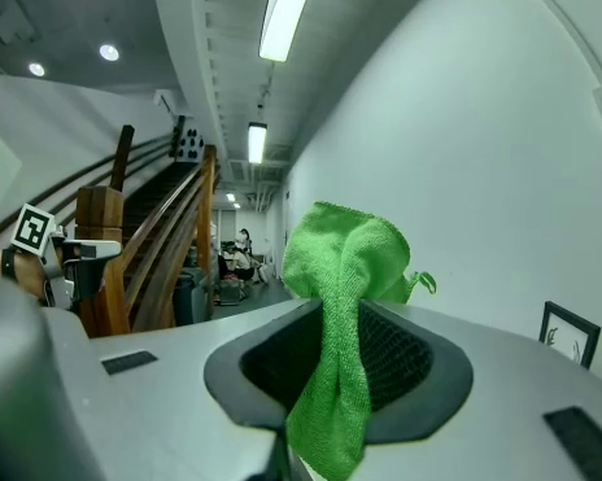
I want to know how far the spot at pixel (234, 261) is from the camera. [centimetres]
about 364.9 cm
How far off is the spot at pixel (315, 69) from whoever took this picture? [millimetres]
about 1323 mm
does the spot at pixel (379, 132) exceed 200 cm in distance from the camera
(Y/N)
N
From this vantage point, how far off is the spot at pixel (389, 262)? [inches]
about 4.4 in
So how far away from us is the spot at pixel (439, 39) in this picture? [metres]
about 0.365 m
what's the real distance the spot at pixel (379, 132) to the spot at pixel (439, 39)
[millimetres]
about 506 mm
